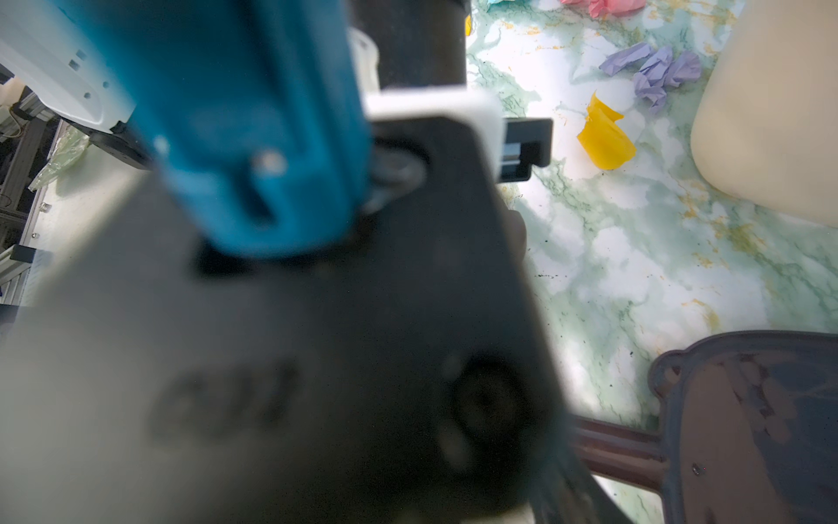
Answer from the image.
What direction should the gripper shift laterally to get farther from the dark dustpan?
left
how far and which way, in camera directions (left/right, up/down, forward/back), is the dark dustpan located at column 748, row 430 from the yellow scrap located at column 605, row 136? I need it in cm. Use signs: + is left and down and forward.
[-5.6, 18.7, -5.6]
